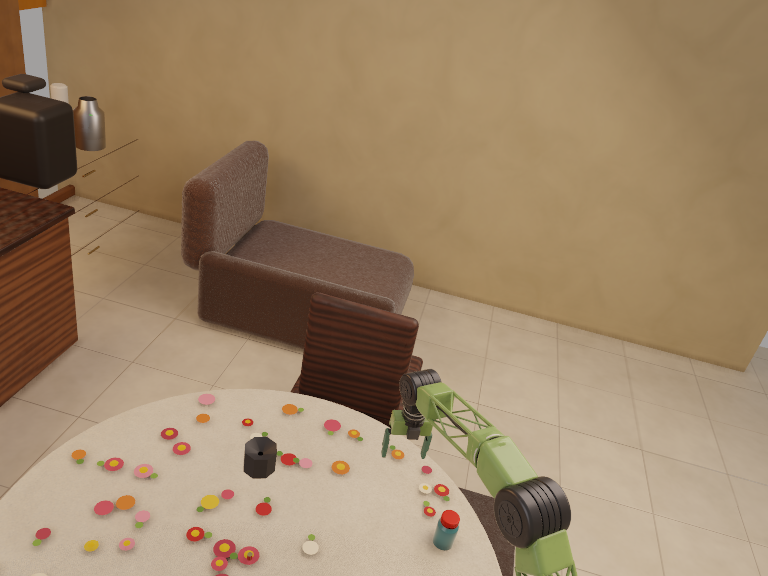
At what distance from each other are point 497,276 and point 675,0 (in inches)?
83.20

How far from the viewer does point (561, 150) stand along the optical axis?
437.3cm

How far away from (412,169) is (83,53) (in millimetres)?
2575

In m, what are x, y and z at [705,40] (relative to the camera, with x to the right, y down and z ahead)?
(1.915, -1.474, 3.887)

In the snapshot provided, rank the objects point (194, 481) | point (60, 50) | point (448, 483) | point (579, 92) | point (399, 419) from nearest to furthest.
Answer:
point (399, 419), point (194, 481), point (448, 483), point (579, 92), point (60, 50)

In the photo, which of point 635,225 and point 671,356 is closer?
point 635,225

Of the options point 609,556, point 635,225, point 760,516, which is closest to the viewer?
point 609,556

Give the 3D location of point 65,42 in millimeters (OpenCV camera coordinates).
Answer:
(-2340, -1804, 4794)

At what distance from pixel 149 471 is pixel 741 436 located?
12.030 feet

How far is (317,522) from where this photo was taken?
213.2 centimetres

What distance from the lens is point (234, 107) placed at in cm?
474.1

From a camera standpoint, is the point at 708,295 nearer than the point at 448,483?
No

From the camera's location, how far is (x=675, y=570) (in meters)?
3.162

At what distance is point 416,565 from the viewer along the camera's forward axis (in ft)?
6.751

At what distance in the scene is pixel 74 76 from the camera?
4.907 m

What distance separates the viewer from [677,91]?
13.286 ft

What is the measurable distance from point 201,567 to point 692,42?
3.858 meters

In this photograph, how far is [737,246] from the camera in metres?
4.414

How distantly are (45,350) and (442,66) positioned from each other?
9.691 ft

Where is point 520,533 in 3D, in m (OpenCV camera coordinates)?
(0.278, 0.499, 1.327)

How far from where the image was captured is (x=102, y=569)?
1.867 metres

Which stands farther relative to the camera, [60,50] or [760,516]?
[60,50]

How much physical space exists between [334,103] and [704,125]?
242.2 cm
